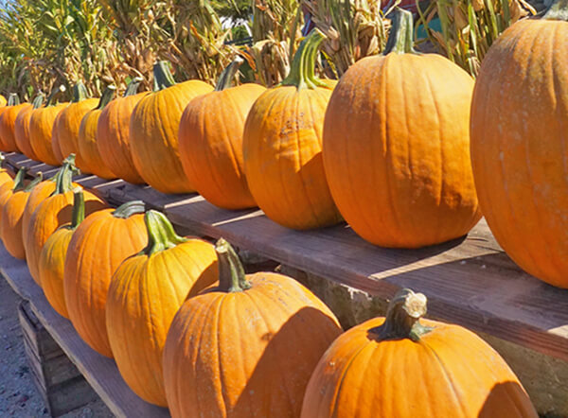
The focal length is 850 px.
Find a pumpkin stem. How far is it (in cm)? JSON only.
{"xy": [306, 63], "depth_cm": 152.7}
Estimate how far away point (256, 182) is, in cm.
152.1
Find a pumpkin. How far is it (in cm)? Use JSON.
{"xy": [402, 146], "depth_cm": 127.3}
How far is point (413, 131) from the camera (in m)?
1.27
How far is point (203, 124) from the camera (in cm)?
168.0
